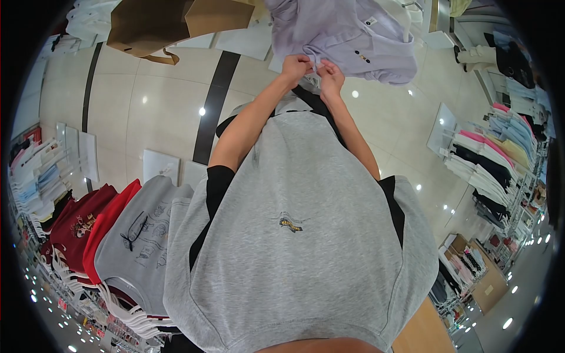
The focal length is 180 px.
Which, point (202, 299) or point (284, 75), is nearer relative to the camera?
point (202, 299)

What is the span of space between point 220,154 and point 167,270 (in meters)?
0.23

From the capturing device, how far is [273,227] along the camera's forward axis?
0.21 meters

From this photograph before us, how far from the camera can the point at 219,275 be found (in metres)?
0.18

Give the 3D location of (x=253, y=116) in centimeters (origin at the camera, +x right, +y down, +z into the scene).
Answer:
(-6.6, -14.2, 36.5)

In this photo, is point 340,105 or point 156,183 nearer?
point 340,105

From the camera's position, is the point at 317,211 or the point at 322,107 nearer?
the point at 317,211

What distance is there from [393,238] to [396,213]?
48 millimetres

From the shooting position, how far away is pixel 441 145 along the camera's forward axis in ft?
4.91

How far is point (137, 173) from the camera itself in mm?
1398

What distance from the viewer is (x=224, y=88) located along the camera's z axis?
1.17m

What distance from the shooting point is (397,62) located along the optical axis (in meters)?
0.31

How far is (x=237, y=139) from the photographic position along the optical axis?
35.0 centimetres

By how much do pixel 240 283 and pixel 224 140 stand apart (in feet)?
0.88

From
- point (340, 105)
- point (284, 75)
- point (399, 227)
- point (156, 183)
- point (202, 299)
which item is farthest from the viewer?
point (156, 183)

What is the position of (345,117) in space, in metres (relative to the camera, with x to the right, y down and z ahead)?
(0.156, -0.168, 0.422)

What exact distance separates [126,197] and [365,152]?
931 millimetres

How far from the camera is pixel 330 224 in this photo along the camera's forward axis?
0.700 ft

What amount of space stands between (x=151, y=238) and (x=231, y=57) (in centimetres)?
126.0

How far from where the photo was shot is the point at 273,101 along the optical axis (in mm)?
388

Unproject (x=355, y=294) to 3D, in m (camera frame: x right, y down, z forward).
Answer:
(0.073, 0.114, 0.149)

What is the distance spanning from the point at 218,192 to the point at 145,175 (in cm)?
160.8

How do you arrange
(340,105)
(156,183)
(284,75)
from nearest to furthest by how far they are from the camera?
(284,75) < (340,105) < (156,183)
